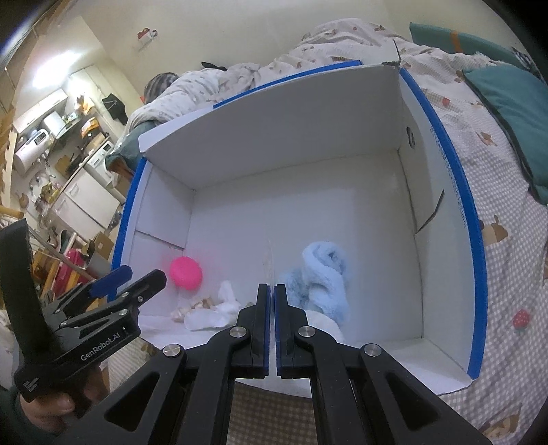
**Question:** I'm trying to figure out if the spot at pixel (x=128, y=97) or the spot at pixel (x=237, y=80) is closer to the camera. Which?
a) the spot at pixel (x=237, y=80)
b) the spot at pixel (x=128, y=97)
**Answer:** a

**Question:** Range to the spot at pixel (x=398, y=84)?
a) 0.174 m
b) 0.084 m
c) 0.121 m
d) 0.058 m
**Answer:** c

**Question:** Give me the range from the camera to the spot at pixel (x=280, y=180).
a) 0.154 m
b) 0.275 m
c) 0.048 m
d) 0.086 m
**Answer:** b

